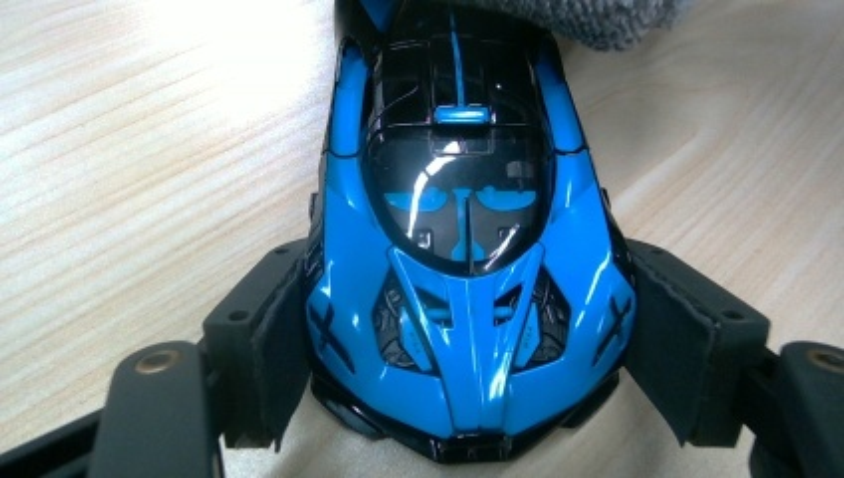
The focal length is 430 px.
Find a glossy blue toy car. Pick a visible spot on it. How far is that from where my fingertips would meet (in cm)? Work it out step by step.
Where the fingertips would meet: at (459, 268), depth ~ 11.4 cm
Glossy blue toy car: at (470, 269), depth ~ 7.6 cm
Forward = object depth - fingertip depth = 7.6 - 11.4 = -3.8 cm
Right of the fingertips ~ -0.1 cm
Down from the fingertips ~ -0.2 cm
Distance = sqrt(forward**2 + right**2 + down**2) = sqrt((-3.8)**2 + (-0.1)**2 + (-0.2)**2) = 3.8 cm
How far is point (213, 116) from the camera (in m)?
0.14
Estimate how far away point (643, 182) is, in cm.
12.9
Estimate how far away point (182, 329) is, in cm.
10.7
